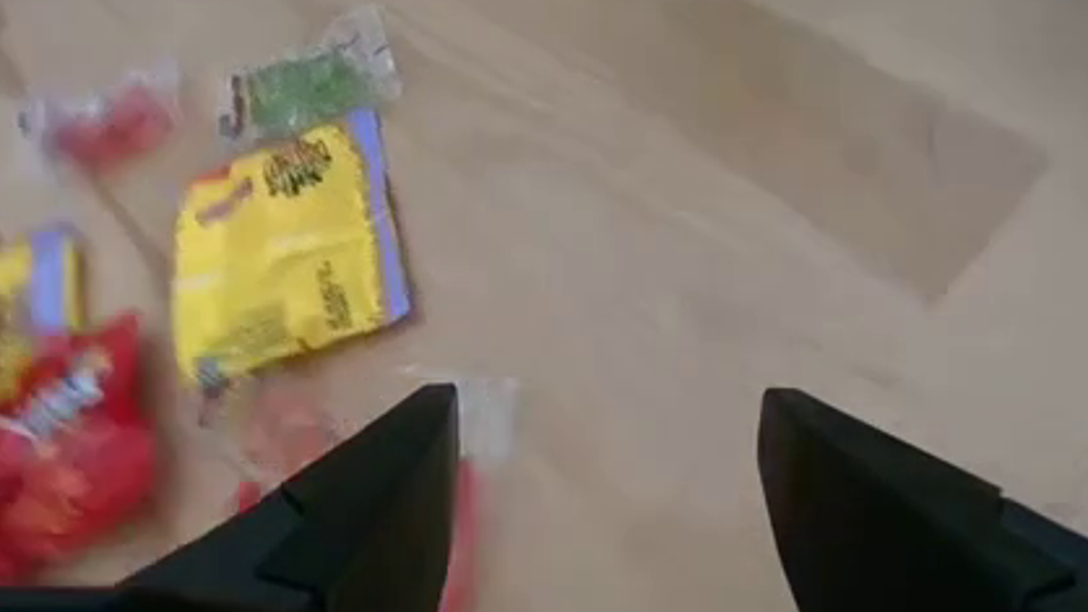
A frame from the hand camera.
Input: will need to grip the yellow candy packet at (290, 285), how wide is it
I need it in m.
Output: 0.076 meters
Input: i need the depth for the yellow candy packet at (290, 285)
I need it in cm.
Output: 25.9 centimeters
